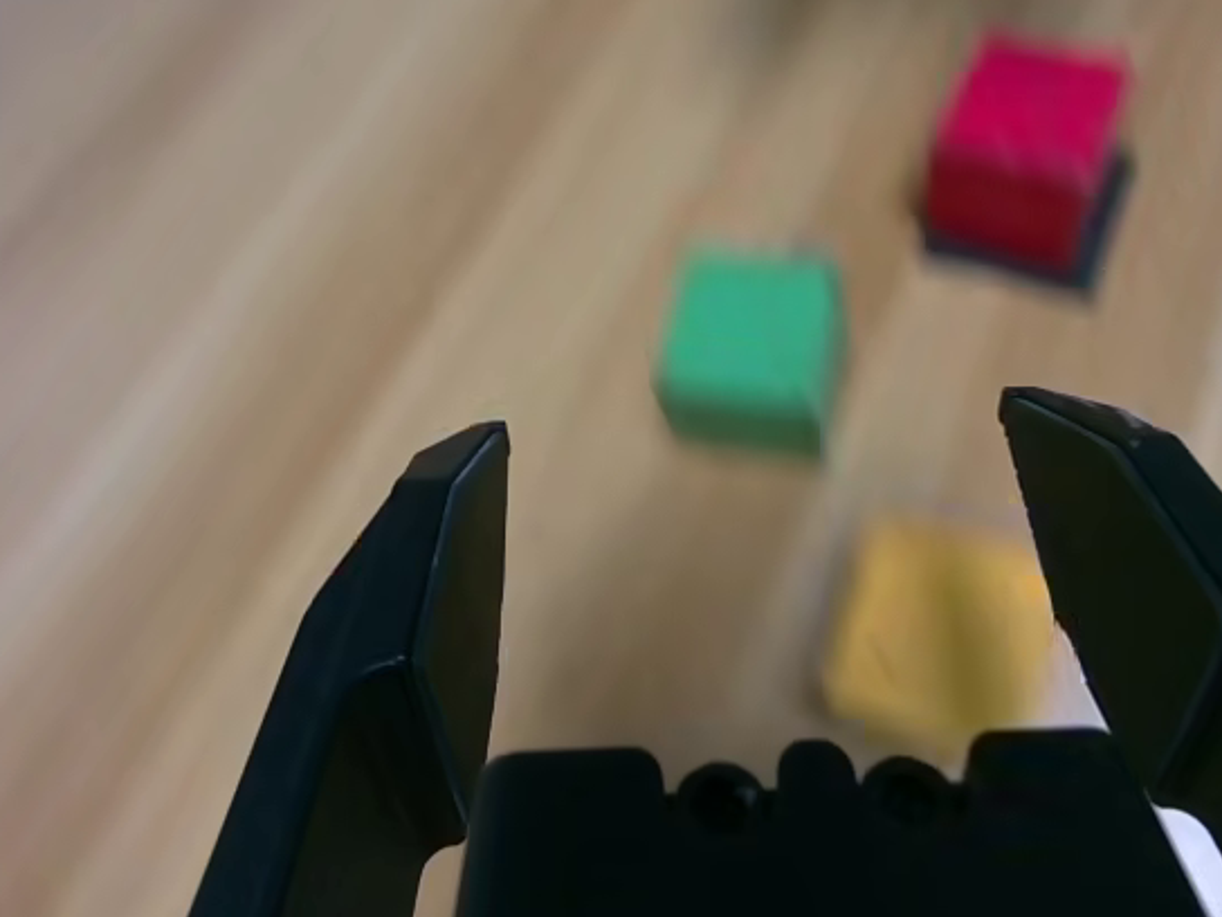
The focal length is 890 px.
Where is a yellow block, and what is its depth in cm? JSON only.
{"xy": [942, 643], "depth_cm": 17.4}
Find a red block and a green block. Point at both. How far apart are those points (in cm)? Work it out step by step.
Red block: at (1025, 142), depth ~ 22.5 cm
Green block: at (751, 362), depth ~ 20.9 cm
Gap across the image ~ 9.2 cm
Depth gap = 22.5 - 20.9 = 1.6 cm
Total distance = sqrt(gap across the image**2 + depth gap**2) = sqrt(9.2**2 + 1.6**2) = 9.3 cm
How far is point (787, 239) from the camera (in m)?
0.267
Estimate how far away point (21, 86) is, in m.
0.366
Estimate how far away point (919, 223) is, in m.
0.259
